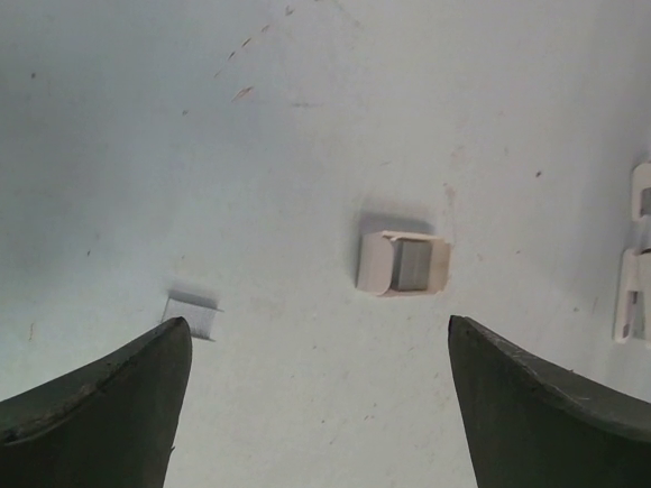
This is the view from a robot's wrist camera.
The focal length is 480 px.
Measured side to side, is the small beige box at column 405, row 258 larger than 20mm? yes
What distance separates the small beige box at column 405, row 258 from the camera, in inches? 10.4
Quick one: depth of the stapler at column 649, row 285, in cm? 50.2
